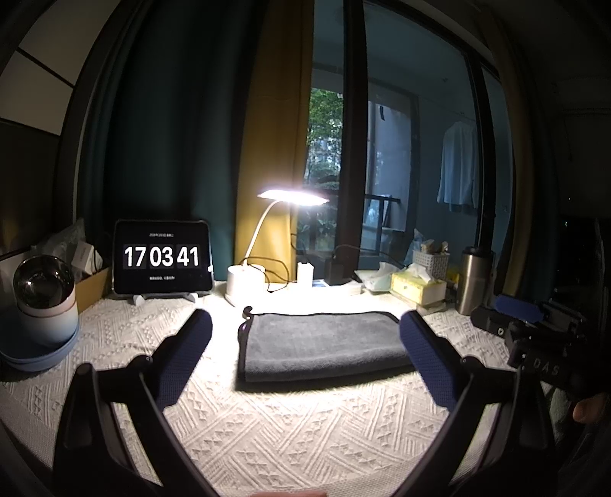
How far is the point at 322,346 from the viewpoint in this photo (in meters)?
0.349

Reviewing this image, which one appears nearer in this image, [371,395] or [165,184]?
[371,395]

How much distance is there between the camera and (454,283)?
612 mm

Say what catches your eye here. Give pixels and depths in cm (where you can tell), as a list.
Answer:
- dark grey towel (320, 344): 35.7 cm
- lit desk lamp (246, 278): 51.5 cm
- tablet clock (162, 257): 47.1 cm
- blue container (41, 298)

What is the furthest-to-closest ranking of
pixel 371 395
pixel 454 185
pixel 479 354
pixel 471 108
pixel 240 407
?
pixel 454 185
pixel 471 108
pixel 479 354
pixel 371 395
pixel 240 407

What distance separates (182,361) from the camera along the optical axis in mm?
77

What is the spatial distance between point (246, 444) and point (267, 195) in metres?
0.358

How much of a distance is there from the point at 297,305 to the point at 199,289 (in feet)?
0.758

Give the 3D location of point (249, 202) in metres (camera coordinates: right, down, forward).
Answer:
(-0.132, -0.109, 0.551)

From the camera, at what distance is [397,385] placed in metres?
0.263

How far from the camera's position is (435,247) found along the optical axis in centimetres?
65.7

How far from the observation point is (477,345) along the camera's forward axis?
1.073 ft

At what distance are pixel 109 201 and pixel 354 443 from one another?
27.59 inches

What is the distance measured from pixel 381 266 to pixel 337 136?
0.488 m

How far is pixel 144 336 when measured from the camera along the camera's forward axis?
30.4 centimetres

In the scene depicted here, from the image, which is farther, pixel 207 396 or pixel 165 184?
pixel 165 184

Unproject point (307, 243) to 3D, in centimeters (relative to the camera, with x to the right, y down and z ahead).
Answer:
(1.1, -1.5, 90.6)

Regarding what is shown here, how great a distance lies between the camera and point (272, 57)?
45.2 centimetres
